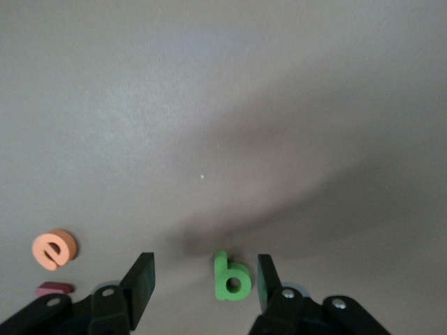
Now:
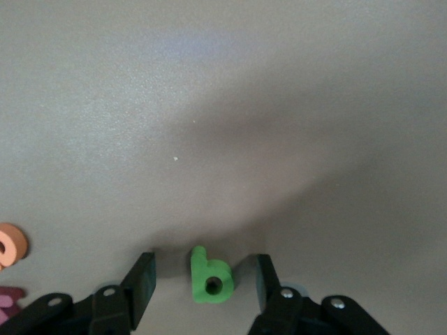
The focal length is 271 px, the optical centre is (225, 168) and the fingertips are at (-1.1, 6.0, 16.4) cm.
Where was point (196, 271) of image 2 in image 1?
[218, 272]
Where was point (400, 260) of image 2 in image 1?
[402, 259]
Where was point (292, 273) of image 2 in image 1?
[302, 272]
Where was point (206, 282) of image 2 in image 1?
[227, 282]
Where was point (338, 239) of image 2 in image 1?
[344, 239]
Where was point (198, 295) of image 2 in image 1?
[220, 293]
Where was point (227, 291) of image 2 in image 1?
[245, 289]
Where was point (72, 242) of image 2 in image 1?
[113, 246]
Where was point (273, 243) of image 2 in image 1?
[286, 243]
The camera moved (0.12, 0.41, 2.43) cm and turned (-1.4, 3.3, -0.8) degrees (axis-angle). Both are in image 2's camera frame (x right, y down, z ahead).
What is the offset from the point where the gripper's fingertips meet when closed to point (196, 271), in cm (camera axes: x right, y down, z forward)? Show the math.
Match in image 1: (218, 272)
Lens distortion: small
With the camera's turn undone = (218, 272) rotated by (1.4, -3.3, 0.8) degrees = (201, 265)
Disparity in y = 265 - 271 = -6 px, too small to triangulate
Depth by eye: about 15.2 cm
Right of the camera = (x - centre x) * depth / focal length = (196 - 225) * 15.2 / 271 = -1.6 cm
Down from the camera = (y - centre y) * depth / focal length = (271 - 168) * 15.2 / 271 = 5.8 cm
Offset = (right, down, depth) - fingertips = (-1.6, 5.8, 15.2) - (-1.1, 6.0, 16.4) = (-0.5, -0.2, -1.2) cm
Would the fingertips close on that exact spot? yes
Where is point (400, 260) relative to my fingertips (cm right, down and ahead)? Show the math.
Match in image 1: (402, 259)
Lens distortion: small
With the camera's turn undone = (402, 259) rotated by (1.4, -3.3, 0.8) degrees = (378, 251)
Disparity in x = 378 - 400 = -22 px
Pixels from centre = 378 - 225 = 153 px
Depth = (focal length * move right - pixels from centre * move ahead) / disparity = (271 * 0.12 - 153 * 2.43) / (-22) = (32.52 - 371.79) / (-22) = -339.27 / (-22) = 15.4 cm
Right of the camera = (x - centre x) * depth / focal length = (400 - 225) * 15.4 / 271 = 9.9 cm
Down from the camera = (y - centre y) * depth / focal length = (260 - 168) * 15.4 / 271 = 5.2 cm
Offset = (right, down, depth) - fingertips = (9.9, 5.2, 15.4) - (-1.1, 6.0, 16.4) = (11.0, -0.8, -1.0) cm
Would the fingertips close on that exact spot? no
